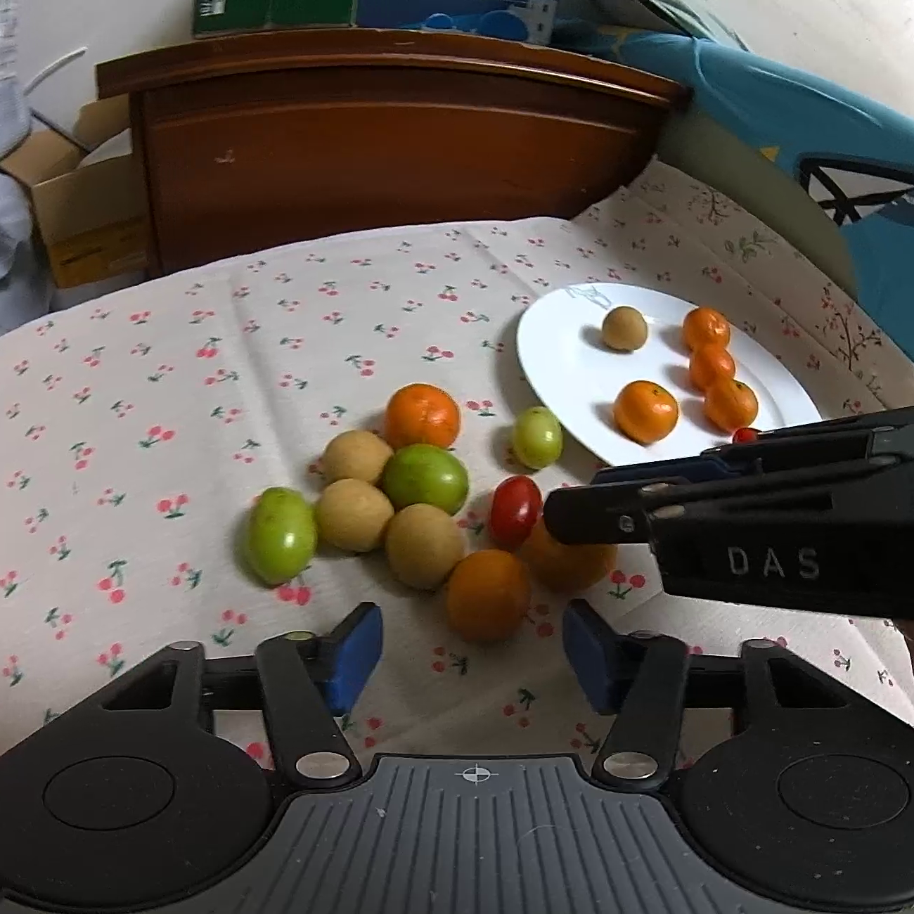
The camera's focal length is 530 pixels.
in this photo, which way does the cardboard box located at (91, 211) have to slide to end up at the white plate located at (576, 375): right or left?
right
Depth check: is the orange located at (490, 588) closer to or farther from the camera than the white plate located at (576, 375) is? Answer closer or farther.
closer
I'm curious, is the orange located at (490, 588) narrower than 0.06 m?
yes
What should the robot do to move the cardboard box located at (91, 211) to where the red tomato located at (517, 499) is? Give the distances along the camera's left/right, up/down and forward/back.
right 0.401 m, down 0.279 m, back 0.158 m
